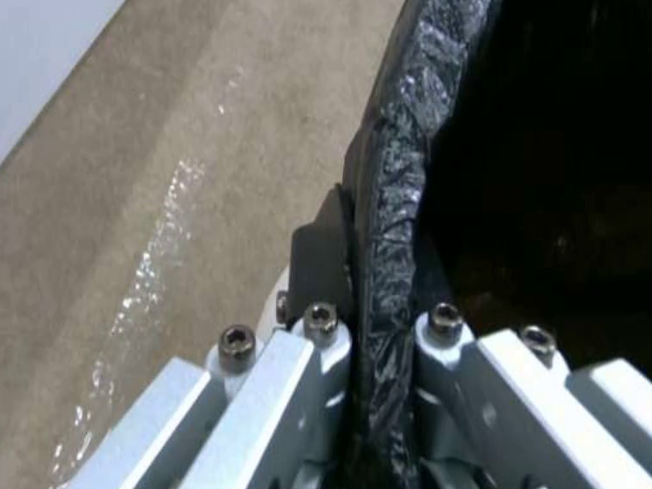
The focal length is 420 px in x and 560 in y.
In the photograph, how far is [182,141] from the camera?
621mm

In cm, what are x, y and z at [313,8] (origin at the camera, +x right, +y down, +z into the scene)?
(-2.7, -37.8, 87.3)

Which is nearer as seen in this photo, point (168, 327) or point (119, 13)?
point (168, 327)

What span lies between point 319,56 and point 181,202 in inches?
15.00

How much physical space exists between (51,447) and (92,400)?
0.047 m

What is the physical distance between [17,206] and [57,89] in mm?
139

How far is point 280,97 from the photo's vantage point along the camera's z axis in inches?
28.70

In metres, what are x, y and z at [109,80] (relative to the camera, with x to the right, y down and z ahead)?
(-0.331, -0.188, 0.620)

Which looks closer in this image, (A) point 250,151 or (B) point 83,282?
(B) point 83,282

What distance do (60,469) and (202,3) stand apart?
0.615 meters

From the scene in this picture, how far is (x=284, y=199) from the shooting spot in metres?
0.643

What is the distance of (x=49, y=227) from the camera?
19.78 inches

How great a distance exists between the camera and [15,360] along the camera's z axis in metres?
0.436

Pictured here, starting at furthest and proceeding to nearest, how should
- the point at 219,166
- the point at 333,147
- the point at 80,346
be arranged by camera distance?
the point at 333,147, the point at 219,166, the point at 80,346

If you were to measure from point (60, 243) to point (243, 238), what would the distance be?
22.5 centimetres

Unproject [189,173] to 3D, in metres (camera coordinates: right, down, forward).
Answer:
(-0.199, -0.078, 0.602)

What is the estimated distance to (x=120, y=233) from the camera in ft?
1.741

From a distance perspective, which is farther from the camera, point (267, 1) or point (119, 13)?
point (267, 1)

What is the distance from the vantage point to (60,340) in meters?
0.458

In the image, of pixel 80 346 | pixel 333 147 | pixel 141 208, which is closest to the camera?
pixel 80 346

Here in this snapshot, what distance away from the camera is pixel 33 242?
49.0 cm

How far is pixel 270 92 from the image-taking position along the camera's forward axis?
2.383 ft

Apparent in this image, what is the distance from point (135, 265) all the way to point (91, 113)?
200mm
